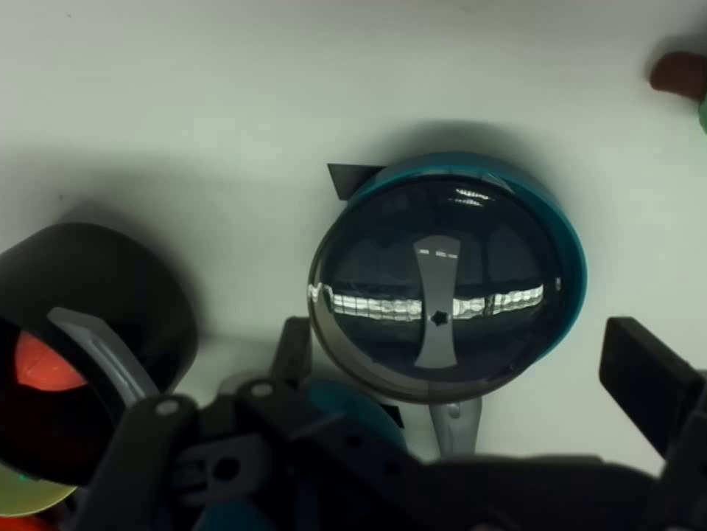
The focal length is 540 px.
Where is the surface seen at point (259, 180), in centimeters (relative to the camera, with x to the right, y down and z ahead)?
(-4.4, -4.0, 25.3)

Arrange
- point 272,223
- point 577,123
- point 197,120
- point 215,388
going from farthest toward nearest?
1. point 215,388
2. point 272,223
3. point 197,120
4. point 577,123

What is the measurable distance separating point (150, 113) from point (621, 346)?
212 mm

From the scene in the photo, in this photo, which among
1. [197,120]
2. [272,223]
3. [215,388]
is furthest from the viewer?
[215,388]

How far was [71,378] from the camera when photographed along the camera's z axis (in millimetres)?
278

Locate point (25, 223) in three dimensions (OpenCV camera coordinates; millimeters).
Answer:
(-179, -23, 294)

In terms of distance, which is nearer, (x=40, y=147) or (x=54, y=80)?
(x=54, y=80)

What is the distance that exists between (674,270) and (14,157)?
0.320 meters

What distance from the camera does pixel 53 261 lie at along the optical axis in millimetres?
240

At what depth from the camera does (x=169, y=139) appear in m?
0.250

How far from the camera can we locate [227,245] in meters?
0.278

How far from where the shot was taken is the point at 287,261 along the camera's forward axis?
0.276 m

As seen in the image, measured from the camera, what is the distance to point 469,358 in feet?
0.760

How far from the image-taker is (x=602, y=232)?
23.6 centimetres

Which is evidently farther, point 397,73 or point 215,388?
point 215,388

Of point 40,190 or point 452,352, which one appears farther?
point 40,190

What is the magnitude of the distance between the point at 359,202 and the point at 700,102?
127mm

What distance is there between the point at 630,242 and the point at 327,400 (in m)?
0.171

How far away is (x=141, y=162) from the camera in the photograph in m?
0.260

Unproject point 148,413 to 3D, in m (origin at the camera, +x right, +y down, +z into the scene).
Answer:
(-0.040, 0.029, 0.105)

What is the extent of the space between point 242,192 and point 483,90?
4.68 inches

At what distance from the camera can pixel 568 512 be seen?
0.084 metres

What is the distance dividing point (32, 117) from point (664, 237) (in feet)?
0.966
